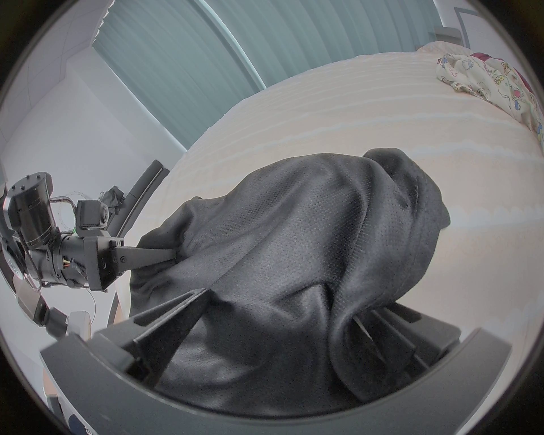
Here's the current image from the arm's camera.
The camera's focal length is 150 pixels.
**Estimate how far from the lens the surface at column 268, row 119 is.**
0.326m

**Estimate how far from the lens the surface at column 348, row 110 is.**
0.184m

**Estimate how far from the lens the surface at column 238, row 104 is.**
0.992m

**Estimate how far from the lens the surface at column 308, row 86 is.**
0.383m

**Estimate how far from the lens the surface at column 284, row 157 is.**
0.189m

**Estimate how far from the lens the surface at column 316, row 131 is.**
0.188m

